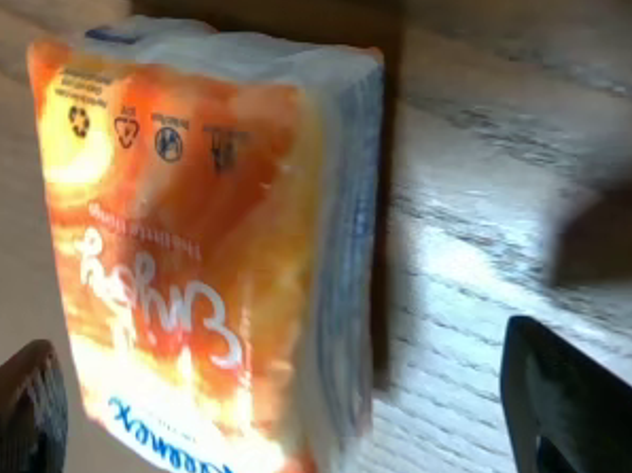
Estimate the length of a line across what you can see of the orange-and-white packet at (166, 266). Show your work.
Physical span ≈ 5.0 cm
Endpoints: (56, 263), (368, 274)
Span in pixels = √((368 - 56)² + (274 - 263)²) = 312 px
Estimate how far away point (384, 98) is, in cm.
10.5
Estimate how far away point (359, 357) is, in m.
0.11
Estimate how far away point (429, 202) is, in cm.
10.8
